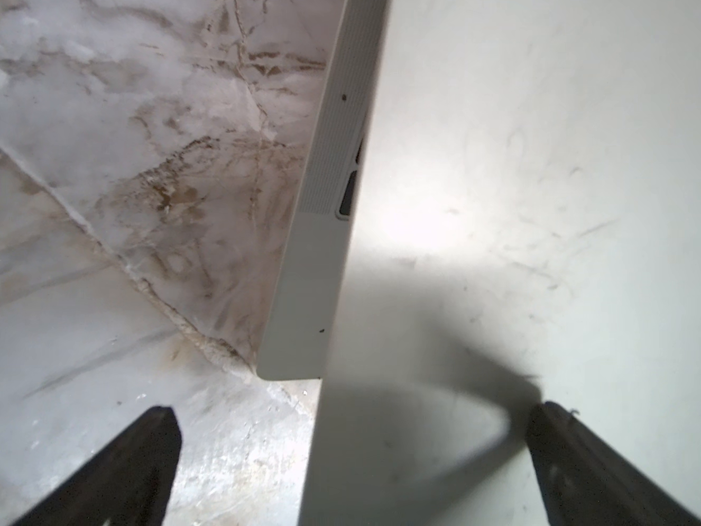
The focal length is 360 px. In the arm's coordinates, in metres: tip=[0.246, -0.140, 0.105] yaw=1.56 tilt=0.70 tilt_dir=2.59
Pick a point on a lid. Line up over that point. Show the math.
Lid: pixel (571, 138)
Going straight down, the gripper lands at: (289, 356)
Offset right in the image ≈ 0.033 m
Offset up in the image ≈ 0.065 m
Image right, in the arm's axes = (cos(yaw), sin(yaw)) = (cos(1.56), sin(1.56)) = (0.011, 1.000)
Image up, in the arm's axes = (-sin(yaw), cos(yaw)) = (-1.000, 0.011)
Move = offset right × image right + offset up × image up = 0.033 × (0.011, 1.000) + 0.065 × (-1.000, 0.011) = (-0.065, 0.034) m
New position = tip + move = (0.246, -0.140) + (-0.065, 0.034) = (0.181, -0.106) m
Distance to move = √((-0.065)² + 0.034²) = 0.073 m
Lined up already (within 0.02 m)? 0.073 ≥ 0.02, so no
